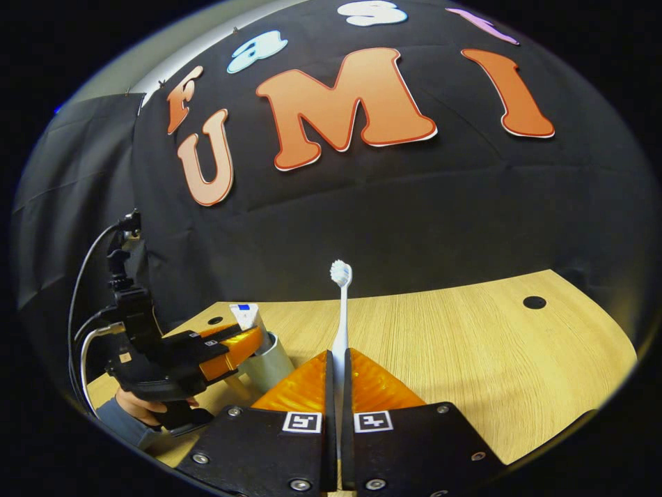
| the point at (x=407, y=354) vs the point at (x=442, y=262) farther | point at (x=442, y=262) |
| camera range to the point at (x=308, y=182) (cm) | 47.1 |
| sensor-to-point at (x=284, y=157) distance (cm) | 46.3 |
| the point at (x=316, y=203) observed depth (cm) | 48.5 |
| measured depth of the point at (x=231, y=125) (cm) | 47.8 |
| distance from camera to the point at (x=406, y=153) (cm) | 37.6 |
